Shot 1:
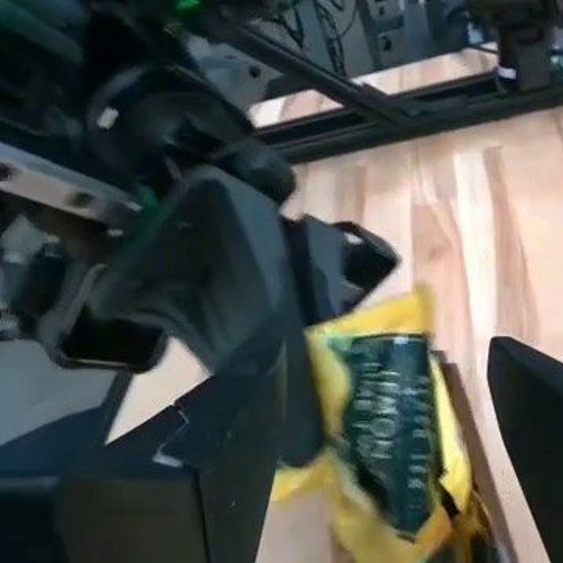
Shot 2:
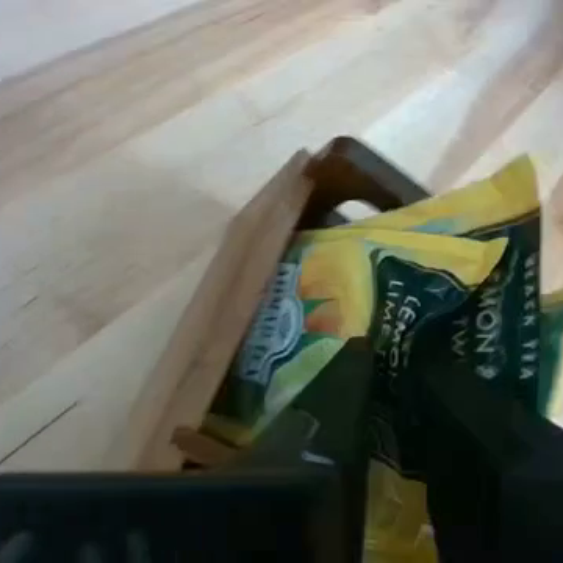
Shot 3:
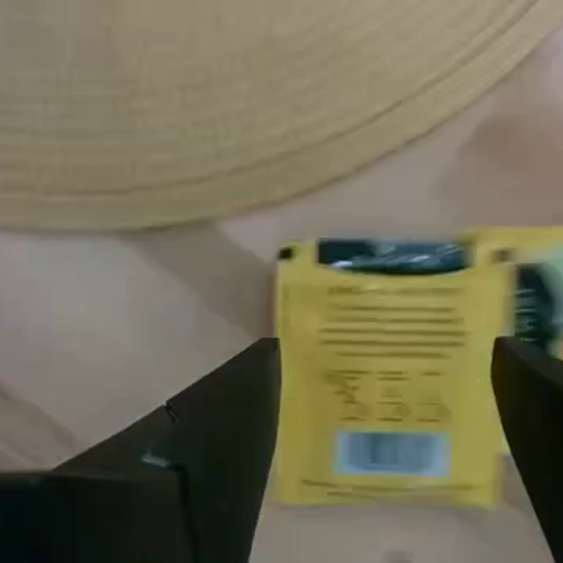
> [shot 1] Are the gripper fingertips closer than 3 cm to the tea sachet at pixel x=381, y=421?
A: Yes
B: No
A: Yes
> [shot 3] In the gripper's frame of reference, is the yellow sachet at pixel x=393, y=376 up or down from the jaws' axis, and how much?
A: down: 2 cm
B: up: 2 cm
A: down: 2 cm
